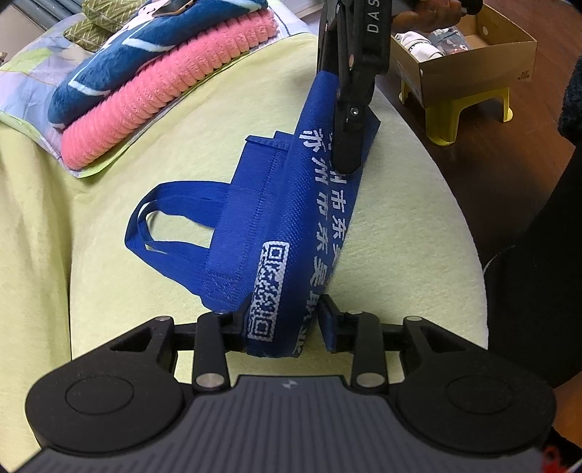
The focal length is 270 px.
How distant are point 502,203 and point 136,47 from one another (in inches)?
32.00

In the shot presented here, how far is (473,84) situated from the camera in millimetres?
390

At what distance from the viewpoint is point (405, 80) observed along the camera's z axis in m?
0.472

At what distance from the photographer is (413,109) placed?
0.636 m

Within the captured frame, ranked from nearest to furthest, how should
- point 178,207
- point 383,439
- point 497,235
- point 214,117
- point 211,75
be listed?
1. point 383,439
2. point 178,207
3. point 214,117
4. point 211,75
5. point 497,235

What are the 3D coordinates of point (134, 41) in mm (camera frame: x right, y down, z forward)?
(-265, -329, 302)

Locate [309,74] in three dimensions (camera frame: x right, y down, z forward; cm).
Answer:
(1.8, -19.9, 28.6)

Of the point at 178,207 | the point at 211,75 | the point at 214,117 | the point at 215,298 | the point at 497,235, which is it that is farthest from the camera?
the point at 497,235

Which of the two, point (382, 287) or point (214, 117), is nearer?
point (382, 287)

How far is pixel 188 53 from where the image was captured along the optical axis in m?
0.336

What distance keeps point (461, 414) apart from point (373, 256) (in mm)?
139

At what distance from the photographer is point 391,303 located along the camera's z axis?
160 millimetres

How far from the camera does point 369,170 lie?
20.3 cm

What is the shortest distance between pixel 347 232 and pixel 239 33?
14.49 inches

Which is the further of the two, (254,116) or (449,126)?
(449,126)

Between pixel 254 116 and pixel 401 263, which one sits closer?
pixel 401 263

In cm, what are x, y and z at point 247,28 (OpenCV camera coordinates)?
(-7.2, -32.9, 32.7)

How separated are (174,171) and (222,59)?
21.9cm

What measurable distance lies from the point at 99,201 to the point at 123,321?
29.6 cm

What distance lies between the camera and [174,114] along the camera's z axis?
40.6 centimetres

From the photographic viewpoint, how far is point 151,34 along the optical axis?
0.974 ft

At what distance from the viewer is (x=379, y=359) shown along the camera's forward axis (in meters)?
0.071

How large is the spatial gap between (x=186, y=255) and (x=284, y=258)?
0.416 ft
